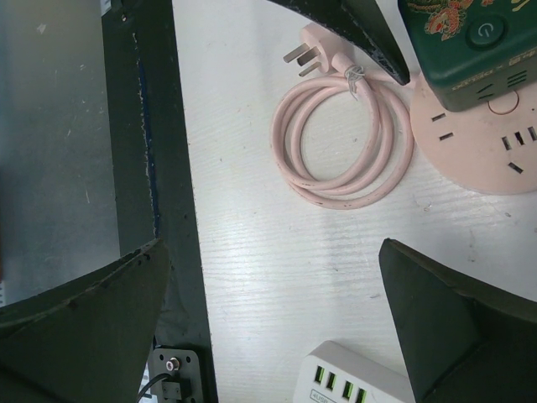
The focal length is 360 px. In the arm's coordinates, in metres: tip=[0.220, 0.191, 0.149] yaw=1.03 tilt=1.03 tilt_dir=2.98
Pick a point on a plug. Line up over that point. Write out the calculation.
Plug: pixel (320, 48)
Spot straight below the gripper: (375, 235)
Offset right in the image: about -0.029 m
Offset up in the image: about 0.135 m
Image right, in the arm's axes = (cos(yaw), sin(yaw)) = (cos(1.03), sin(1.03)) = (0.515, 0.857)
Image up, in the arm's axes = (-sin(yaw), cos(yaw)) = (-0.857, 0.515)
Move = offset right * image right + offset up * image up = -0.029 * (0.515, 0.857) + 0.135 * (-0.857, 0.515) = (-0.131, 0.045) m
New position = tip + move = (0.220, 0.191) + (-0.131, 0.045) = (0.089, 0.236) m
Length of the move = sqrt((-0.131)^2 + 0.045^2) = 0.139 m
Already lined up (within 0.02 m)? 0.139 >= 0.02, so no
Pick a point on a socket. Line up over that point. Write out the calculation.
Socket: pixel (508, 146)
Spot straight below the gripper: (375, 235)
Offset right in the image: about 0.084 m
Offset up in the image: about 0.051 m
Image right, in the arm's axes = (cos(yaw), sin(yaw)) = (cos(1.03), sin(1.03)) = (0.515, 0.857)
Image up, in the arm's axes = (-sin(yaw), cos(yaw)) = (-0.857, 0.515)
Move = offset right * image right + offset up * image up = 0.084 * (0.515, 0.857) + 0.051 * (-0.857, 0.515) = (0.000, 0.098) m
New position = tip + move = (0.220, 0.191) + (0.000, 0.098) = (0.220, 0.289) m
Length of the move = sqrt(0.000^2 + 0.098^2) = 0.098 m
Already lined up (within 0.02 m)? 0.098 >= 0.02, so no
